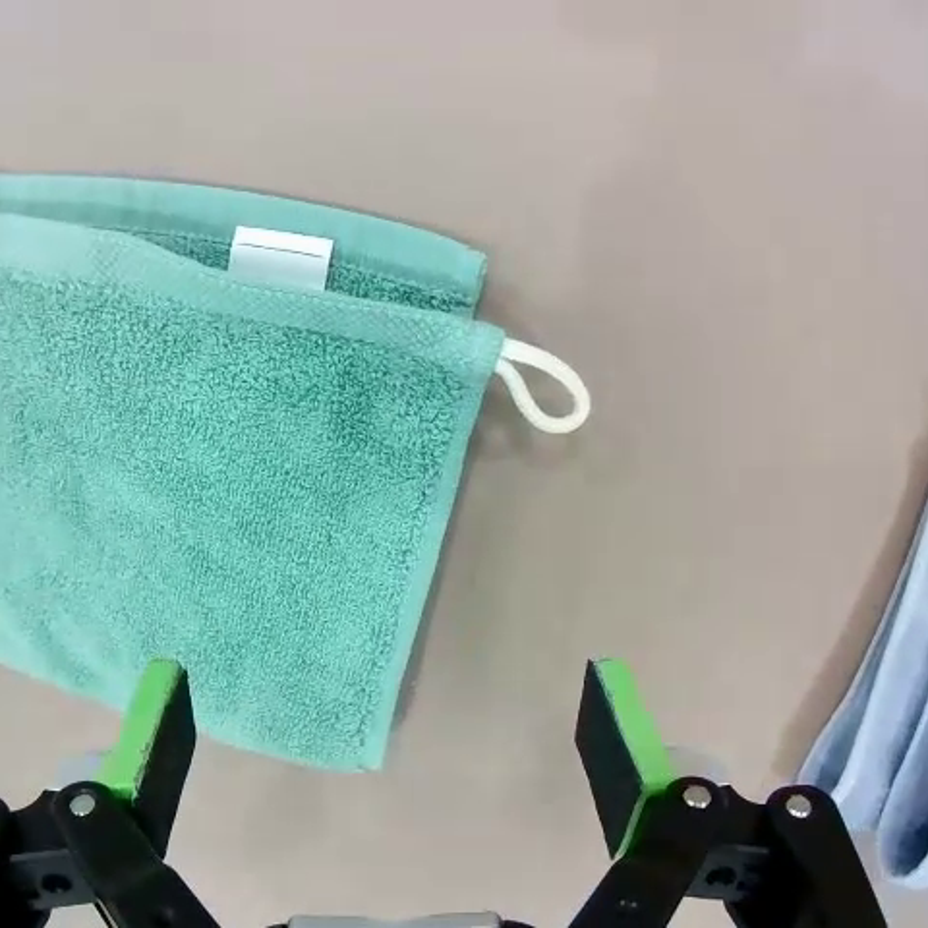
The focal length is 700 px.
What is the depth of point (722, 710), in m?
0.224
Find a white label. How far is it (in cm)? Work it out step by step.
Pixel: (281, 256)
Endpoints: (277, 282), (284, 232)
Size in pixels = sqrt((284 - 277)^2 + (282 - 232)^2) = 50 px
Real size ≈ 1.6 cm
Distance = focal length * real size / size in pixels = 700 * 1.6 / 50 = 22.4 cm
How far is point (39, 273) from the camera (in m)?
0.215
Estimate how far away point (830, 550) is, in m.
0.207
